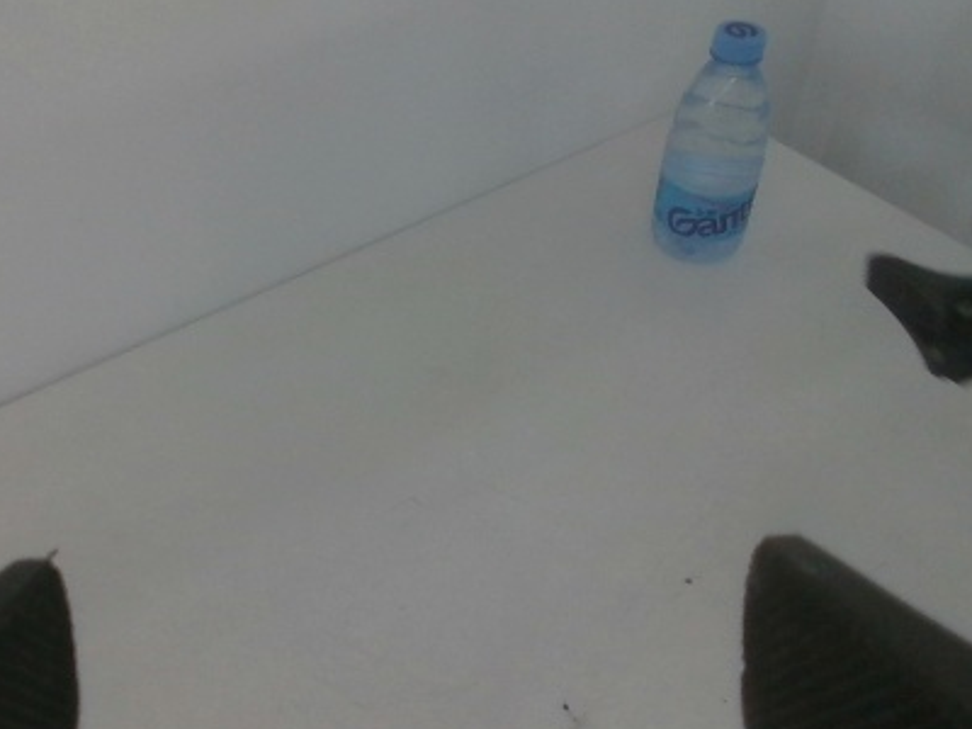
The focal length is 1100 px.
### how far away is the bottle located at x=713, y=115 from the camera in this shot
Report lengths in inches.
Estimated at 27 inches.

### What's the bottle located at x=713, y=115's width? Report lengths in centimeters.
I'd estimate 6 centimeters.

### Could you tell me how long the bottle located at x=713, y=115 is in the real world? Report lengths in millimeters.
About 163 millimeters, I think.

